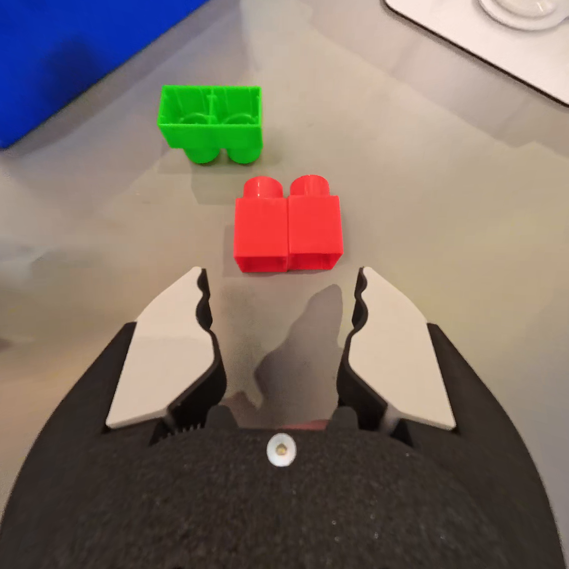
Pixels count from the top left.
What's the depth of point x=291, y=41 in this frame in centimetres? No need to be exact.

22 cm

Need depth of point x=457, y=118 from the camera. Use centimetres. No need to be exact.

20 cm

How far into the scene is point x=281, y=143, counting from the camera in centimetres? No need to be exact.

19 cm

Is point x=292, y=105 or is point x=347, y=364 the farther one from the camera?

point x=292, y=105

Measure the straight-line distance from point x=236, y=202 to point x=324, y=256. Use centimetres. No need to be exact.

6 cm

What's the range from the camera to point x=324, y=256 in centimetres? No need to be exact.

14 cm

